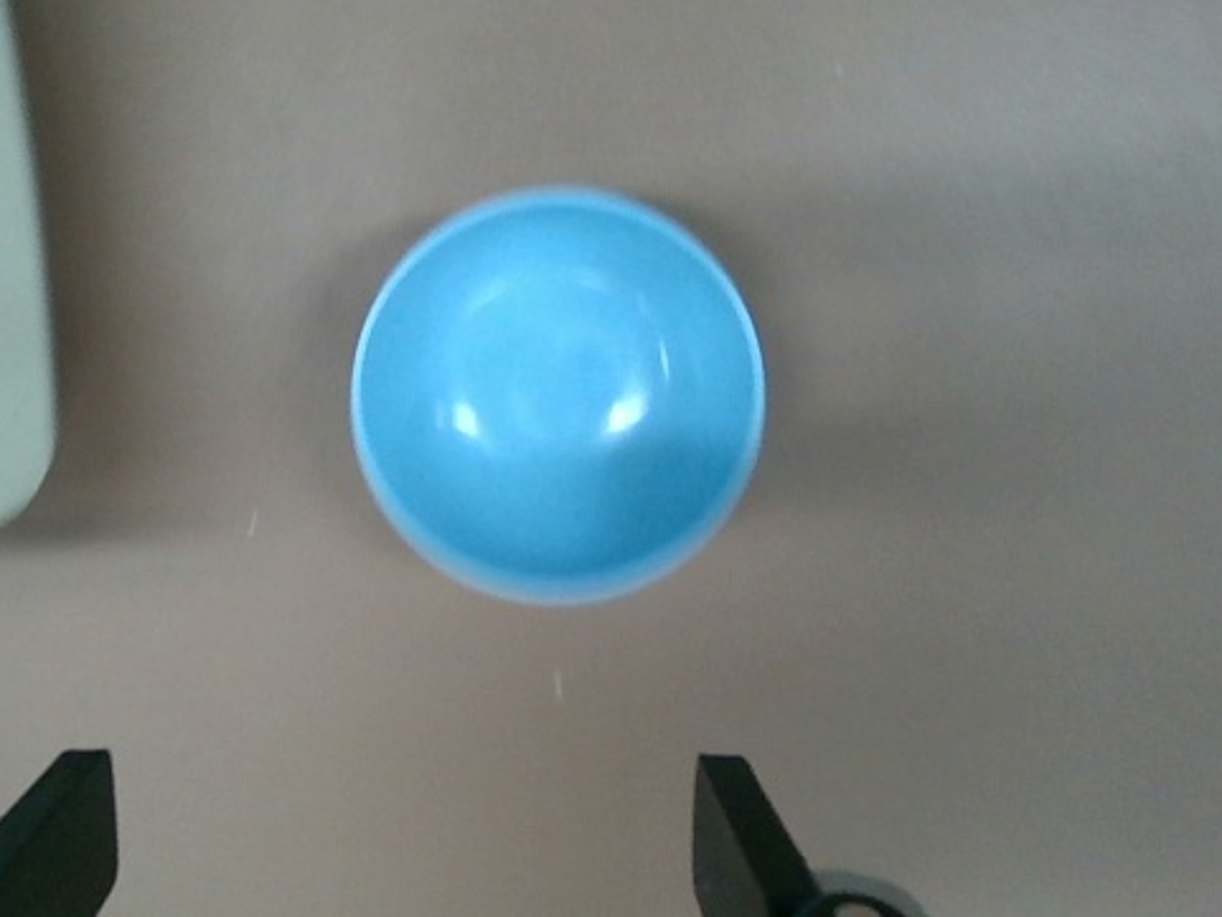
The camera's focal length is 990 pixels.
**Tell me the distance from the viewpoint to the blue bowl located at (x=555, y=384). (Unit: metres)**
0.351 metres

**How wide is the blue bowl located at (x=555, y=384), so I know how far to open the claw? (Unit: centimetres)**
13.6 centimetres

